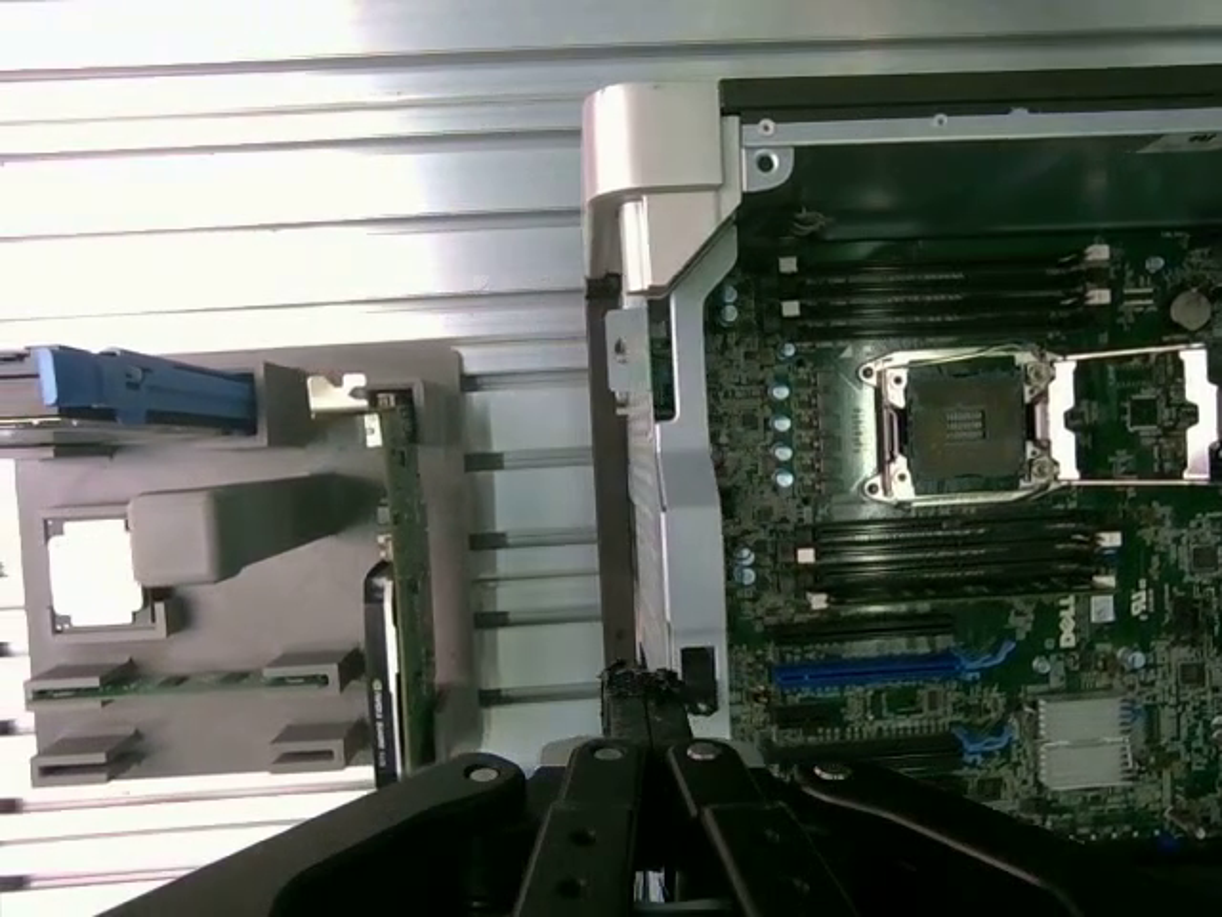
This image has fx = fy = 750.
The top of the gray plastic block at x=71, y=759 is 3.3 centimeters above the tabletop.
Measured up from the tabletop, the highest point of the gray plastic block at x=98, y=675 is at 3.5 centimeters.
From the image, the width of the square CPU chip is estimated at 5.8 centimeters.
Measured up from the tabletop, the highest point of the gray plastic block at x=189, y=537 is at 14.7 centimeters.
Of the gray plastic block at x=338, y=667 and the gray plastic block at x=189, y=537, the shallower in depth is the gray plastic block at x=189, y=537.
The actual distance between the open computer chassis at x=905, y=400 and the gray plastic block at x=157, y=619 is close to 37.3 centimeters.
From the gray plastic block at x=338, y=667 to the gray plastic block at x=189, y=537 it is 14.1 centimeters.
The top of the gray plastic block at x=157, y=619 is 2.3 centimeters above the tabletop.
